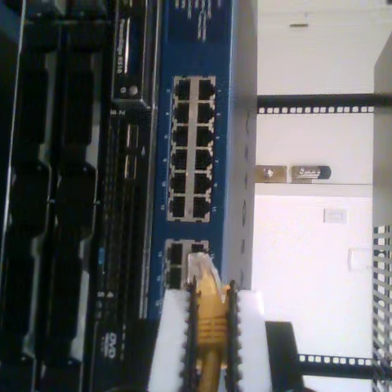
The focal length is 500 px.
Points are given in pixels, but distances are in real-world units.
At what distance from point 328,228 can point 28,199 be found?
358.6 centimetres

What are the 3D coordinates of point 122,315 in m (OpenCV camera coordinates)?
(-0.041, 0.067, 0.282)

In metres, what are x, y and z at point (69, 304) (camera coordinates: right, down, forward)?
(-0.070, 0.060, 0.283)

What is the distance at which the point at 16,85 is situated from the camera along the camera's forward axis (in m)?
0.30

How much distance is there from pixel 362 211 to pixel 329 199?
0.832 feet

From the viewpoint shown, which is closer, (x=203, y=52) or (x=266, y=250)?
(x=203, y=52)

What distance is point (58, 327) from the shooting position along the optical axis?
0.28 m

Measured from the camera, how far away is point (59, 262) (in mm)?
286

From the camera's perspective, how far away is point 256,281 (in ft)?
12.44

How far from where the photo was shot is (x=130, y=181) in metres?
0.29

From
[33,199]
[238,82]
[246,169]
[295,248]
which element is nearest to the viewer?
[33,199]

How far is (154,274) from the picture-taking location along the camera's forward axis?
290 mm

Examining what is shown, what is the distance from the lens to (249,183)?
443mm

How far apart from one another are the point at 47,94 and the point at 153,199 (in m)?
0.09

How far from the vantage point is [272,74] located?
159.62 inches

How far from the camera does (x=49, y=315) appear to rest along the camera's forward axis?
0.931 feet

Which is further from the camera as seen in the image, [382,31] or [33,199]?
[382,31]

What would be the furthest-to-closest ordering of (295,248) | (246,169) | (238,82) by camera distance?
(295,248), (246,169), (238,82)

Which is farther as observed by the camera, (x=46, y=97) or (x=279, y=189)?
(x=279, y=189)

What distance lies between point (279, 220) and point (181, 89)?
3553 mm

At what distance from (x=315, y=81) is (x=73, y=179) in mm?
3918

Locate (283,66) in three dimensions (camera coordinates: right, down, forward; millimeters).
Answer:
(710, -1057, 4042)

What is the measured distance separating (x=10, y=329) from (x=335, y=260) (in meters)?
3.59
